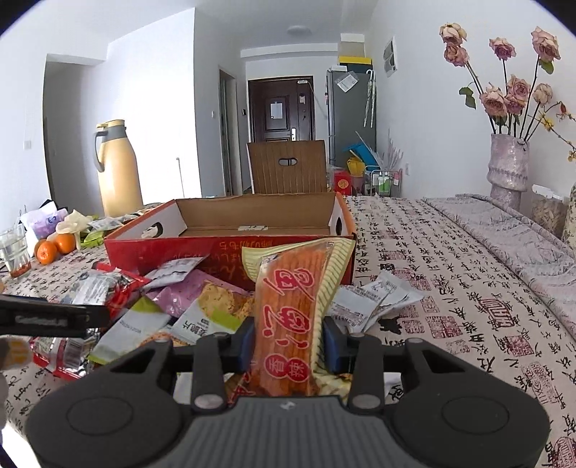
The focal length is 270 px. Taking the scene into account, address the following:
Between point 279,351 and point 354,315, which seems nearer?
point 279,351

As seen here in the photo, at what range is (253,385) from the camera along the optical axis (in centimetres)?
11.4

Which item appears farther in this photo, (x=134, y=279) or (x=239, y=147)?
(x=239, y=147)

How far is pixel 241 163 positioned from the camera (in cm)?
404.2

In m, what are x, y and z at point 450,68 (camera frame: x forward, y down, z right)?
(0.869, -0.931, 0.784)

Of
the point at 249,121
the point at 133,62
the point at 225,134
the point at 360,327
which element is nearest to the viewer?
the point at 360,327

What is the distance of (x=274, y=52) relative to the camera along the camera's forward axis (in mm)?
3518

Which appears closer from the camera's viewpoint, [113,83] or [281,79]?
[113,83]

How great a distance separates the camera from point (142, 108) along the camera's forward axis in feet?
7.87

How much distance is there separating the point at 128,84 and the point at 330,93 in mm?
2433

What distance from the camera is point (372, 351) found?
0.273 ft

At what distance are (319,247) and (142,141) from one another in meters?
3.27

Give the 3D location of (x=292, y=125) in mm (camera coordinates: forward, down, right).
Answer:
(4359, -2409, 67)

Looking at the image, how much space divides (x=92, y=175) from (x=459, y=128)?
12.975ft

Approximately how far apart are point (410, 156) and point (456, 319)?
1.81m

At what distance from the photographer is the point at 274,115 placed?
4.30 meters

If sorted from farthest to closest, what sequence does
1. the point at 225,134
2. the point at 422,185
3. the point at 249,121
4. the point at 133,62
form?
the point at 249,121
the point at 225,134
the point at 133,62
the point at 422,185

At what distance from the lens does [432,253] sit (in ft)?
1.26

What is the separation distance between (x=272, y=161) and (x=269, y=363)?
124.8 cm

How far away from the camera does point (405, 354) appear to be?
0.270 feet

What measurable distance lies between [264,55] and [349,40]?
5.314 feet

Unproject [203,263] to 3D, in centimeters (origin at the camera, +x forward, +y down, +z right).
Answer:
(29.5, 0.3, -9.7)

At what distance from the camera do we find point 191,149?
260.1cm
